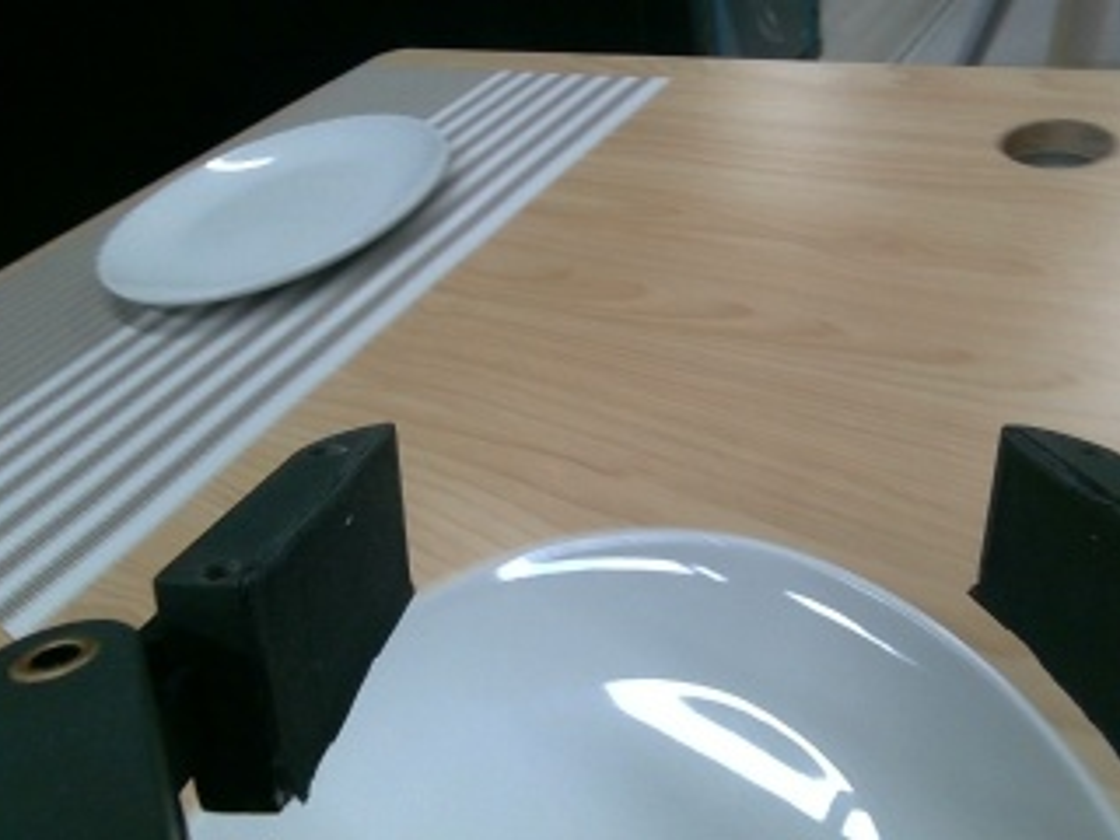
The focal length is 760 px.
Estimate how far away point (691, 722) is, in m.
0.186
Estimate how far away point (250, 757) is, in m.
0.066
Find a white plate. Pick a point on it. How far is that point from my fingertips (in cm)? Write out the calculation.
Where the fingertips would meet: at (692, 464), depth ≈ 11.2 cm
White plate: at (285, 201), depth ≈ 47.0 cm
Ahead = object depth - fingertip depth = 47.0 - 11.2 = 35.8 cm
Right of the fingertips ≈ -22.4 cm
Down from the fingertips ≈ -14.2 cm
Distance = √(ahead² + right² + down²) = √(35.8² + (-22.4)² + (-14.2)²) = 44.6 cm
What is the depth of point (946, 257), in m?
0.309
